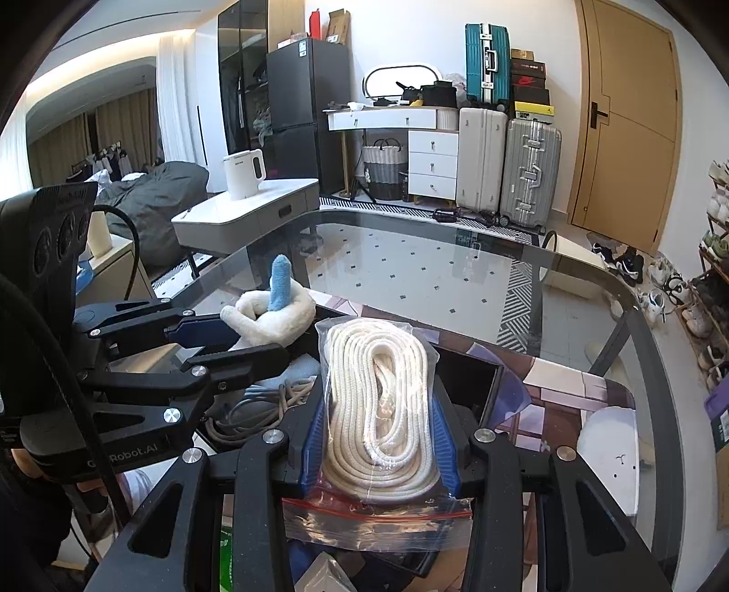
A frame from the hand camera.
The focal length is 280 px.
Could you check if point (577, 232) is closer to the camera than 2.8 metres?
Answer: yes
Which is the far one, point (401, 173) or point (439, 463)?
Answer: point (401, 173)
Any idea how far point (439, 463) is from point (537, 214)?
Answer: ~1.844 metres
